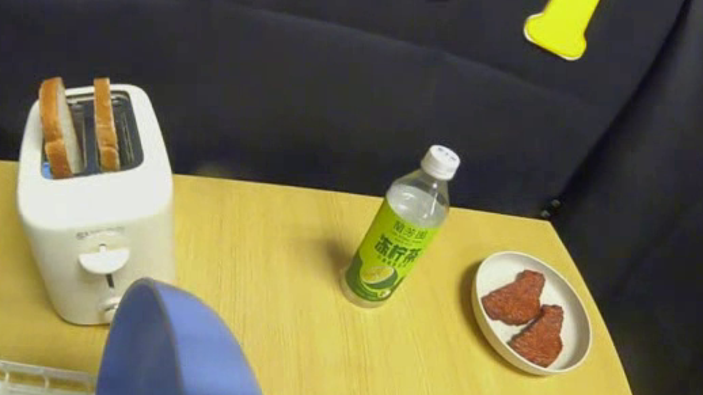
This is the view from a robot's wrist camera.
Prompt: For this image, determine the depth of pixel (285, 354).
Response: 39.2 cm

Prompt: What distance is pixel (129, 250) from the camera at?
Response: 28.8 cm

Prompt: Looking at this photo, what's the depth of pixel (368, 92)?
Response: 61.7 cm

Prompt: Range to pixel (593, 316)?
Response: 59.1 cm

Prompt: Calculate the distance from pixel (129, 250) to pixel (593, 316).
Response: 64.0 cm

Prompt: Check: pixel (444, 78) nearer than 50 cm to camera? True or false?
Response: False

